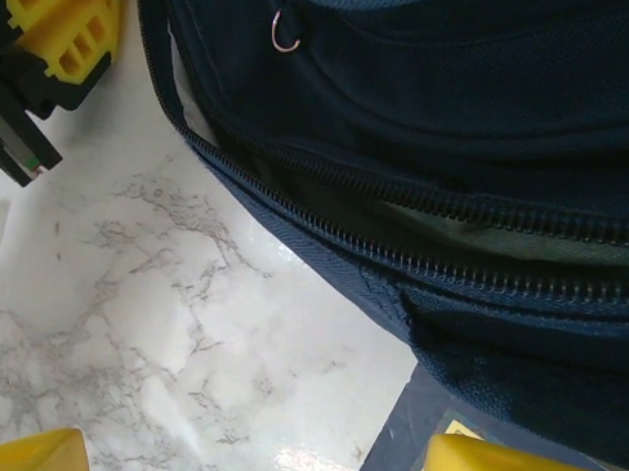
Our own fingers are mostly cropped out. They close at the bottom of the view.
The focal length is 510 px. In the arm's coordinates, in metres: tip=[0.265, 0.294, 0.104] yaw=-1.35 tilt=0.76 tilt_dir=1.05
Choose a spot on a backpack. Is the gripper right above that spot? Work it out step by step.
Backpack: at (438, 120)
Where the gripper would land: (395, 395)
Offset right in the image ≈ 0.024 m
Offset up in the image ≈ 0.069 m
Image right, in the arm's axes = (cos(yaw), sin(yaw)) = (cos(-1.35), sin(-1.35)) = (0.219, -0.976)
Image up, in the arm's axes = (-sin(yaw), cos(yaw)) = (0.976, 0.219)
Move = offset right × image right + offset up × image up = 0.024 × (0.219, -0.976) + 0.069 × (0.976, 0.219) = (0.073, -0.008) m
New position = tip + move = (0.265, 0.294) + (0.073, -0.008) = (0.338, 0.286) m
Distance to move = √(0.073² + (-0.008)²) = 0.073 m
Lined up (within 0.02 m)? 0.073 ≥ 0.02, so no
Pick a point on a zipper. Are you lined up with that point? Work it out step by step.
Zipper: at (406, 194)
Where the gripper would land: (395, 395)
Offset right in the image ≈ 0.021 m
Offset up in the image ≈ 0.050 m
Image right, in the arm's axes = (cos(yaw), sin(yaw)) = (cos(-1.35), sin(-1.35)) = (0.219, -0.976)
Image up, in the arm's axes = (-sin(yaw), cos(yaw)) = (0.976, 0.219)
Move = offset right × image right + offset up × image up = 0.021 × (0.219, -0.976) + 0.050 × (0.976, 0.219) = (0.053, -0.010) m
New position = tip + move = (0.265, 0.294) + (0.053, -0.010) = (0.318, 0.284) m
Distance to move = √(0.053² + (-0.010)²) = 0.054 m
Lined up (within 0.02 m)? 0.054 ≥ 0.02, so no
